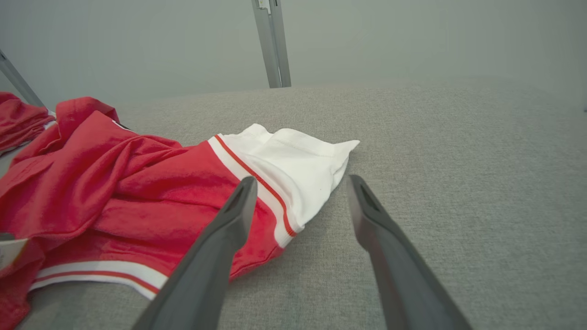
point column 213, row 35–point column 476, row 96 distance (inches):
24
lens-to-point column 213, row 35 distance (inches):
24
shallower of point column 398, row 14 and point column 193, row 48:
point column 398, row 14
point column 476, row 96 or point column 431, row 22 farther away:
point column 431, row 22
